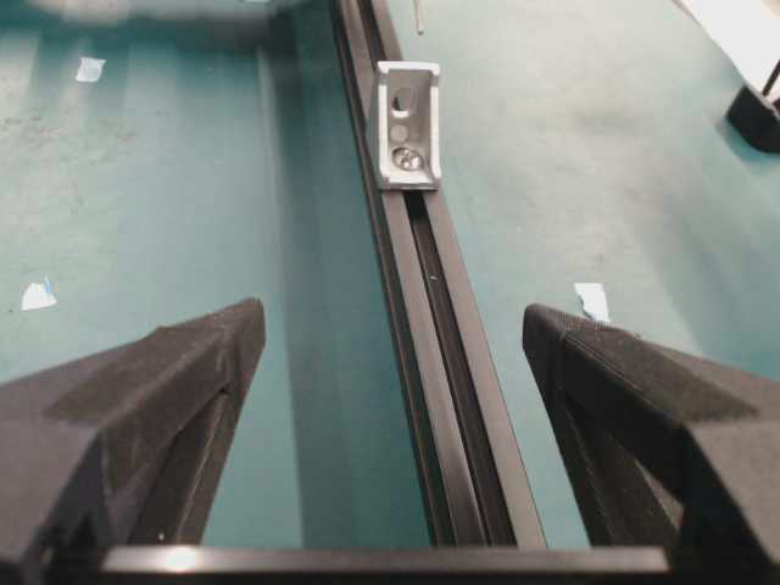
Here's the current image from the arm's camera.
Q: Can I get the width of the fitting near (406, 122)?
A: 2.0 centimetres
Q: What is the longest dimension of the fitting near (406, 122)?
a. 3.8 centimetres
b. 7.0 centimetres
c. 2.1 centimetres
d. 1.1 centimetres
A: a
